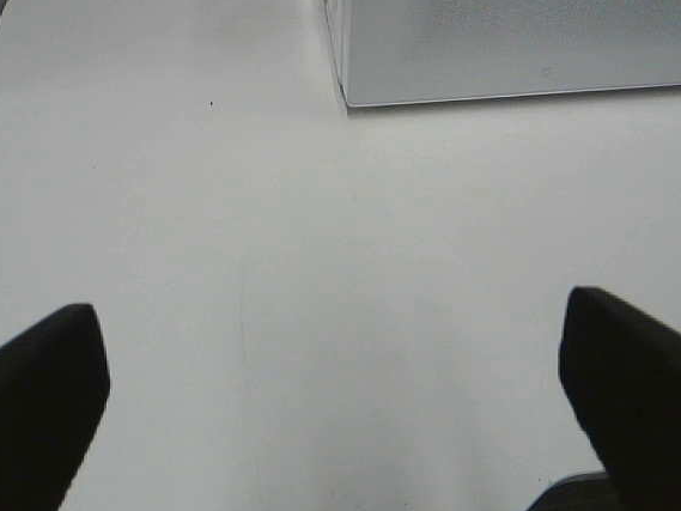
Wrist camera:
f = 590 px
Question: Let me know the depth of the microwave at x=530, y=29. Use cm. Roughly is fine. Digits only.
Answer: 49

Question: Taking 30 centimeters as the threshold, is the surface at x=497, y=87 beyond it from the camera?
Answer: yep

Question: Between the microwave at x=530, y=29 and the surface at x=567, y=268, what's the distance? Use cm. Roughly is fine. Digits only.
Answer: 20

